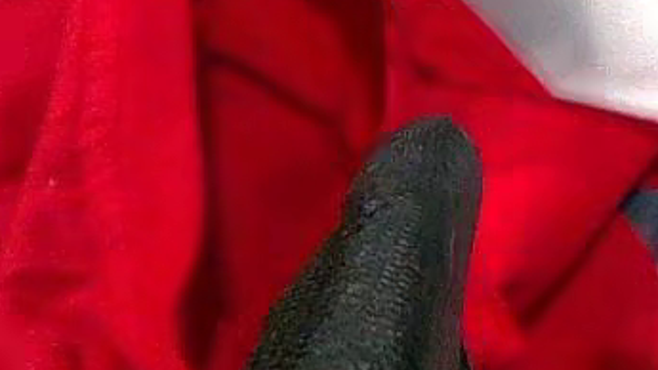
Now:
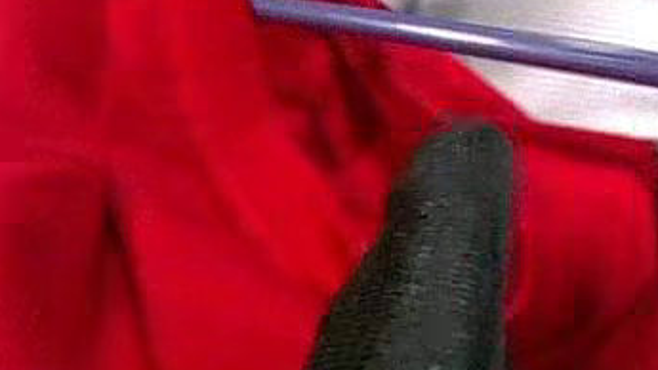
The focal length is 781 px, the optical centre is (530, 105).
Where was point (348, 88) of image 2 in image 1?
[363, 88]
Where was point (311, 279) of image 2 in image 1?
hidden
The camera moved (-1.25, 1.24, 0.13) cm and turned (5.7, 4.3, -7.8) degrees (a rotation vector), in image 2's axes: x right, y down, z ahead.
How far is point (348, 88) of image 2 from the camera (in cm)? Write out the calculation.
Match in image 1: (363, 88)
Lens distortion: small
Without the rotation = (363, 88) rotated by (-5.7, -4.3, 7.8) degrees = (299, 139)
Shift in y = 139 - 88 = 51 px
Pixels from centre = 139 - 105 = 34 px
Depth = (focal length × move down - pixels from centre × move ahead) / shift = (781 × 1.24 - 34 × 0.13) / 51 = (968.44 - 4.42) / 51 = 964.02 / 51 = 18.9 cm
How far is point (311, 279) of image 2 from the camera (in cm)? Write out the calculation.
Match in image 1: hidden, so can't triangulate
Estimated depth ≈ 15.5 cm
